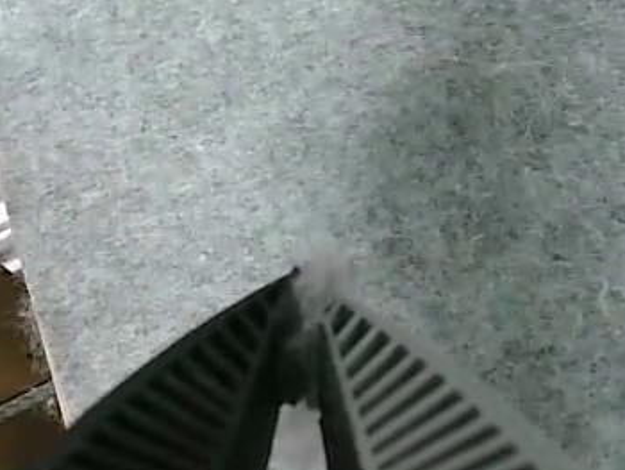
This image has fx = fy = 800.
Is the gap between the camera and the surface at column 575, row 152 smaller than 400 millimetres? yes
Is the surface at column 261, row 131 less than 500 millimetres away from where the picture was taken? yes
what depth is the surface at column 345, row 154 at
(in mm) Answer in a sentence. The image puts the surface at column 345, row 154 at a depth of 252 millimetres.
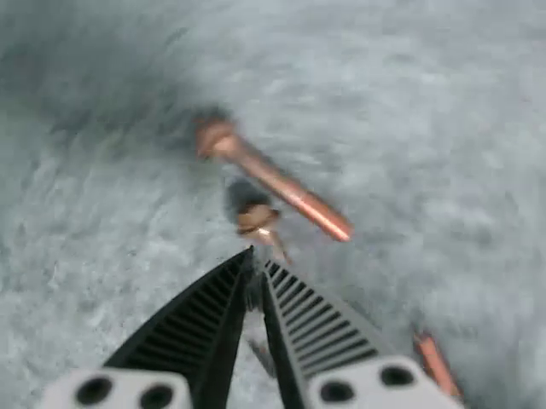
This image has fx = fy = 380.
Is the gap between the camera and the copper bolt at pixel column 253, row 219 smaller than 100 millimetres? no
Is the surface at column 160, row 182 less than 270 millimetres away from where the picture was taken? yes
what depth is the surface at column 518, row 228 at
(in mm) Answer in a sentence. The image puts the surface at column 518, row 228 at a depth of 175 millimetres.
